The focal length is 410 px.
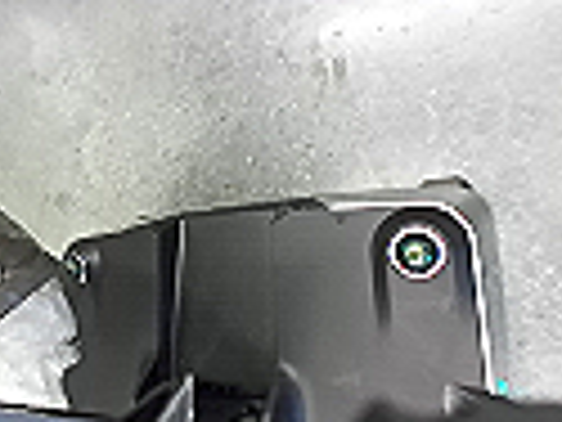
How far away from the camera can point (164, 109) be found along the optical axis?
90.7 cm

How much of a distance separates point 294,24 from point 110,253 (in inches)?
21.03

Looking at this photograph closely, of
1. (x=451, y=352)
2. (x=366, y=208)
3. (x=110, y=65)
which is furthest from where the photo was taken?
(x=110, y=65)

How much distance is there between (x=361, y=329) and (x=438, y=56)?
0.475m

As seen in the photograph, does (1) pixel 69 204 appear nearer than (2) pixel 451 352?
No

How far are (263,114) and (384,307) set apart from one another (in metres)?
0.489

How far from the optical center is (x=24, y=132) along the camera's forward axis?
1124 mm

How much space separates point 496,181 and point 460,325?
323 mm

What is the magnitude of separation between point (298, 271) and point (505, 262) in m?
0.355

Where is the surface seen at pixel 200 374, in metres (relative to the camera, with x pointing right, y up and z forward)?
(-0.116, -0.235, 0.576)

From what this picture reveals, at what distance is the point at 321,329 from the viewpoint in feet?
1.543

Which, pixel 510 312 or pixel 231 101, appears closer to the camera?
pixel 510 312

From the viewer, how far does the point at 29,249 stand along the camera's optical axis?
17.09 inches

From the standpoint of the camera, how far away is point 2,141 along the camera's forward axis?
3.842 ft

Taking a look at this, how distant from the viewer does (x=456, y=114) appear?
66.4cm

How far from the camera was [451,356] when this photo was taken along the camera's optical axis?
1.350 ft

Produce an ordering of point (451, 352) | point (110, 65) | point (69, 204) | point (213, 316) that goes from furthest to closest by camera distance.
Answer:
point (69, 204) → point (110, 65) → point (213, 316) → point (451, 352)

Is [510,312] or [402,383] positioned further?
[510,312]

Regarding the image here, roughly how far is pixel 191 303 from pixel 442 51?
56.6cm

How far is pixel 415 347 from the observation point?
0.427m

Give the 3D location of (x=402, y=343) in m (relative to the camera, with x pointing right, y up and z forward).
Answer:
(0.127, -0.140, 0.433)

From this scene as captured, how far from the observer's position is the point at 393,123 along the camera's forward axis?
2.314 feet

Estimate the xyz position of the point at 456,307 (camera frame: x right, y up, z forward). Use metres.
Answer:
(0.174, -0.097, 0.413)
